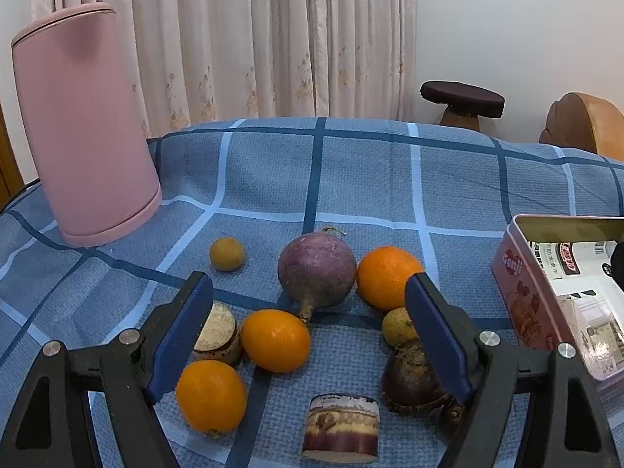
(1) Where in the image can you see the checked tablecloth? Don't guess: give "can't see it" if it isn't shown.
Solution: (401, 172)
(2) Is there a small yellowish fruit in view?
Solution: yep
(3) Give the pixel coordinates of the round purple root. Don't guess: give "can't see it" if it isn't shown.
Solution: (317, 275)
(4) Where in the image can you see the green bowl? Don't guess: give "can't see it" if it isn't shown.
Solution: can't see it
